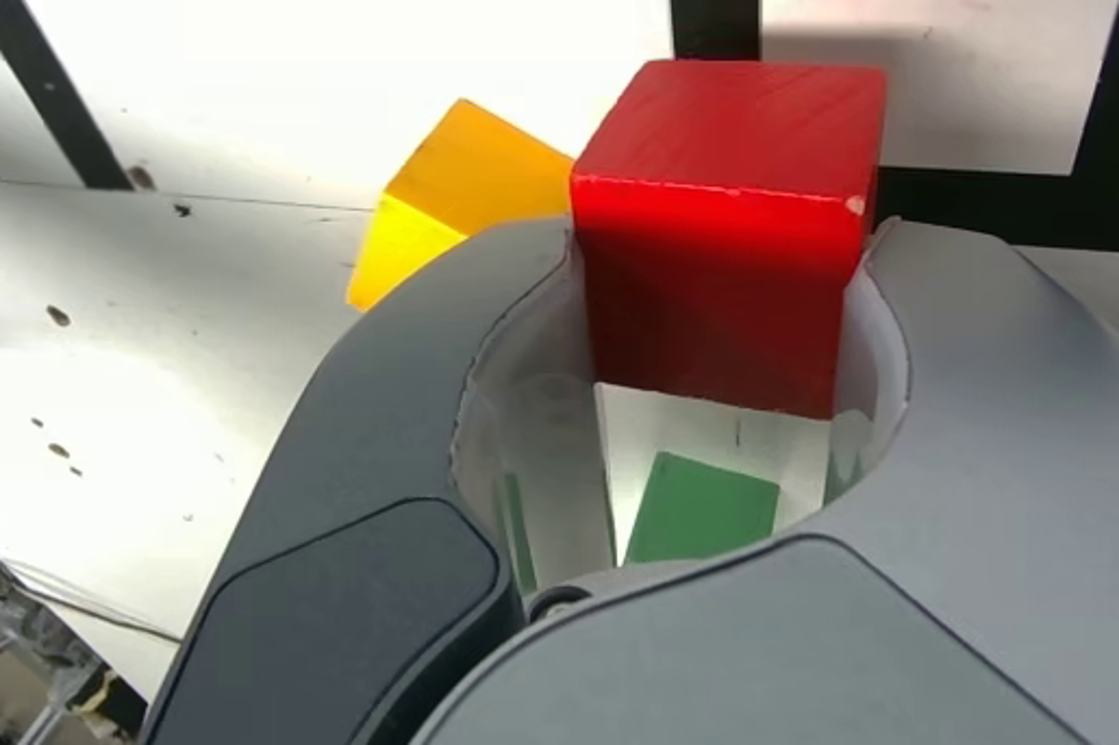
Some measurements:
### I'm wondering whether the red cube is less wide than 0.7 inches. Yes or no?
No.

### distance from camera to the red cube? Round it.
Approximately 4 inches.

